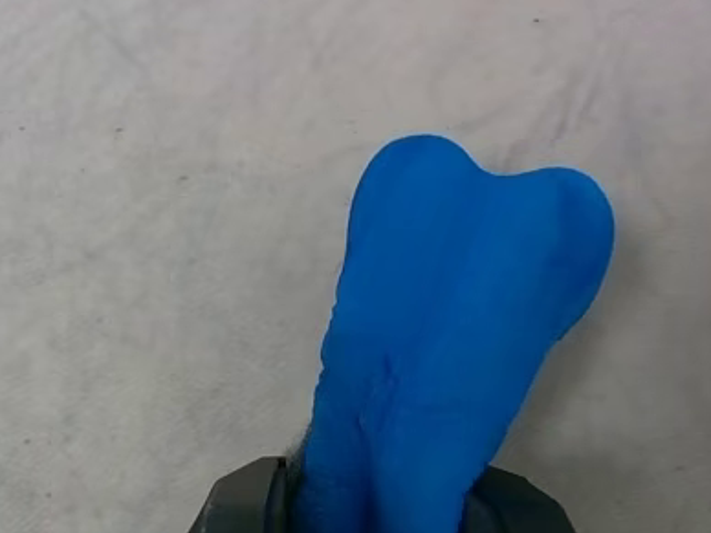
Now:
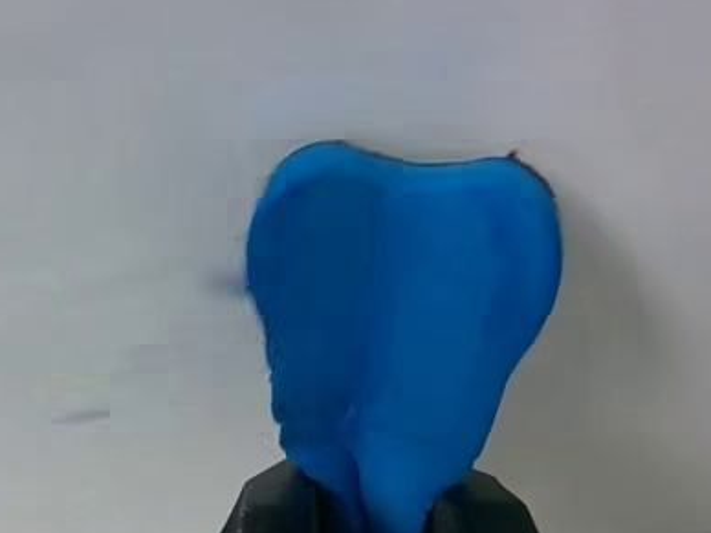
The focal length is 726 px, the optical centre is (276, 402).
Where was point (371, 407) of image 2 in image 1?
moved
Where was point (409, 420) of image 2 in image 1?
moved
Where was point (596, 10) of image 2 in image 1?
out of view
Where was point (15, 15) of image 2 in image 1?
out of view
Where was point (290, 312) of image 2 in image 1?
moved
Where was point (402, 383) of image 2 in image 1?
moved
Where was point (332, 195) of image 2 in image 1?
moved
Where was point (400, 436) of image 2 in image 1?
moved
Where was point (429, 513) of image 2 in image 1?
on the gripper
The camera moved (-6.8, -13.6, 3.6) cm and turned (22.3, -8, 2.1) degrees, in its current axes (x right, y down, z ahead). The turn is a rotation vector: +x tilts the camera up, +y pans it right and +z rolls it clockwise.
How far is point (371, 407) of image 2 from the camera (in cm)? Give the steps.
In image 1: it moved, so can't triangulate
Estimated depth ≈ 8.5 cm
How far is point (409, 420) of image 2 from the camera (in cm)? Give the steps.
In image 1: it moved, so can't triangulate
Estimated depth ≈ 8.3 cm
